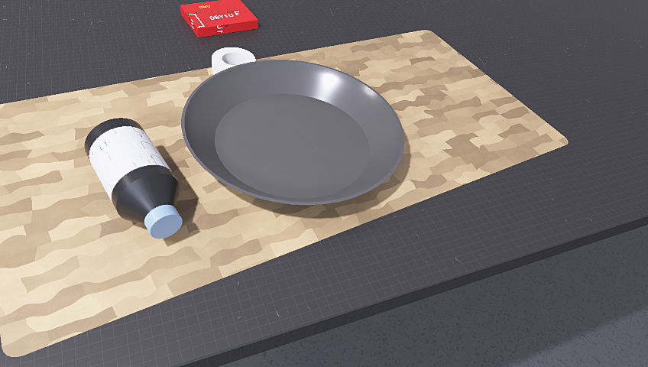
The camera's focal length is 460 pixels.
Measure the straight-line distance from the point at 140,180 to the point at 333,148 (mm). 234
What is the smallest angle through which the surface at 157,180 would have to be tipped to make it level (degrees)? 38
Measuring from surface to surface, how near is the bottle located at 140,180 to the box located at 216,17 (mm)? 259
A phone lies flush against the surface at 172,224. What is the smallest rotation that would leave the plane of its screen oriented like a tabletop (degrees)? 90
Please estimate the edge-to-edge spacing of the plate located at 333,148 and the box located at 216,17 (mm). 134
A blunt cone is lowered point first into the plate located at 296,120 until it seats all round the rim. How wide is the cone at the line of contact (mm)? 252
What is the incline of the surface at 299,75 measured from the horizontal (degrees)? 44
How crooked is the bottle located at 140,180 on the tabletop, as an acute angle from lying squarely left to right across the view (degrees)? 54
